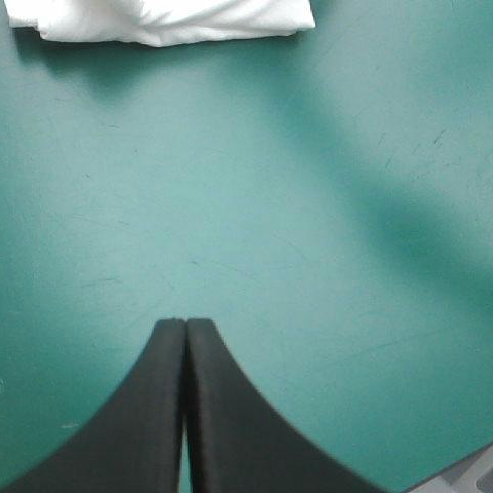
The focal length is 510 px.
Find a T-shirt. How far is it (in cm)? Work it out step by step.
Position in the image: (158, 22)
Endpoints: (9, 23), (314, 23)
Size in pixels = 314 - 9 = 305 px
Physical size ≈ 23.8 cm
Distance = focal length · physical size / size in pixels = 510 · 23.8 / 305 = 39.8 cm
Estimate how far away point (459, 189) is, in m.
0.416
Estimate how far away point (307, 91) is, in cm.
41.7
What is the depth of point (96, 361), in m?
0.338
